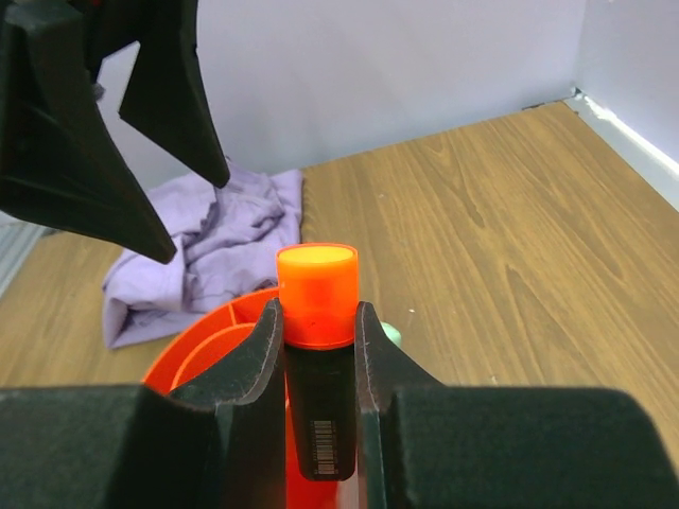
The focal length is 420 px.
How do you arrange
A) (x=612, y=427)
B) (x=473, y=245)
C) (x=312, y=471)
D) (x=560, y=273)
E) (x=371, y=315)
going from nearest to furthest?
(x=612, y=427)
(x=371, y=315)
(x=312, y=471)
(x=560, y=273)
(x=473, y=245)

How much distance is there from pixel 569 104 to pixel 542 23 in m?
0.100

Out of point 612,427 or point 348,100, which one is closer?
point 612,427

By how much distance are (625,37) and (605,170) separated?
0.491ft

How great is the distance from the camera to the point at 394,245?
15.51 inches

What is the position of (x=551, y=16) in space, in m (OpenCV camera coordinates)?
(0.240, -0.276, 0.473)

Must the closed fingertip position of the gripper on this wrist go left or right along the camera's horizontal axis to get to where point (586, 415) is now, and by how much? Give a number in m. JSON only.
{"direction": "right", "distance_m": 0.025}

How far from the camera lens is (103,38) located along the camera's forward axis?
7.51 inches

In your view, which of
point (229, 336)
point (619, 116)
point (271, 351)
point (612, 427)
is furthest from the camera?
point (619, 116)

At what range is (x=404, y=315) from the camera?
0.336 meters

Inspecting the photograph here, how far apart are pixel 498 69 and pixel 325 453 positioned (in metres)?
0.510

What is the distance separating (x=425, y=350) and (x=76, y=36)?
0.271 meters

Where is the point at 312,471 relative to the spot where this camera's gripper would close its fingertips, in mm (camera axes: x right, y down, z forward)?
(-5, 59, 4)

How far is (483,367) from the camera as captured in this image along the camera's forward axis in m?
0.290

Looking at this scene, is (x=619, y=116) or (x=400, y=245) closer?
(x=400, y=245)

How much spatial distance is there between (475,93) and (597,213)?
0.245 m

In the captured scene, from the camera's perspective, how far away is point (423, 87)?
1.695ft

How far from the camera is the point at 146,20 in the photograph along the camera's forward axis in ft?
0.707

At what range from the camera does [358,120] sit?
21.22 inches

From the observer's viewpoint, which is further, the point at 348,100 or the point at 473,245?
the point at 348,100

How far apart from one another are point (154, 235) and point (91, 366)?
0.251 meters

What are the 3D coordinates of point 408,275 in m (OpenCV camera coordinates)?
(0.058, 0.016, 0.364)

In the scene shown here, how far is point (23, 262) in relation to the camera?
1.769 feet

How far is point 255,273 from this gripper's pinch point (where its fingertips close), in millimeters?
221

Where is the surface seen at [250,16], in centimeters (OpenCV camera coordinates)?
(-9.9, -26.1, 44.8)

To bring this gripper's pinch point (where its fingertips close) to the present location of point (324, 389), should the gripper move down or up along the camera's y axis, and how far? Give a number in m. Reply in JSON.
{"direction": "down", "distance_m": 0.023}

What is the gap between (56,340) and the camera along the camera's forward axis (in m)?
0.418
